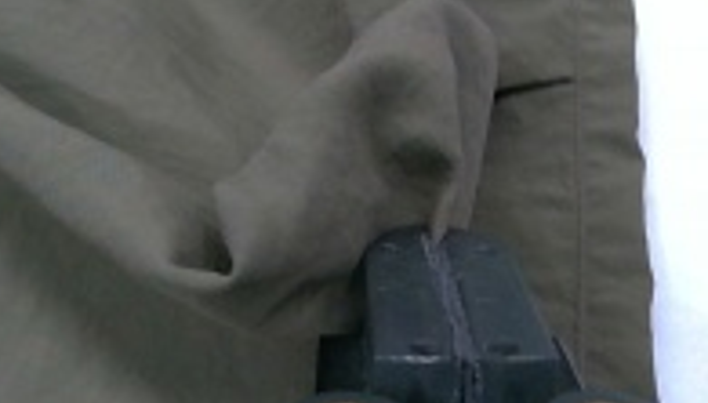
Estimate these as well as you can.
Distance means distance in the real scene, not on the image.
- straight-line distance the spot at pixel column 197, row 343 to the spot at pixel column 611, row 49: 11.5 cm
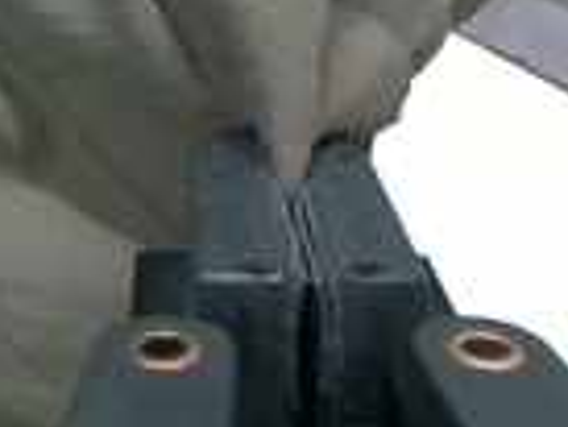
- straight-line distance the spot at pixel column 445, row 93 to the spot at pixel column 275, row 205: 37.9 cm
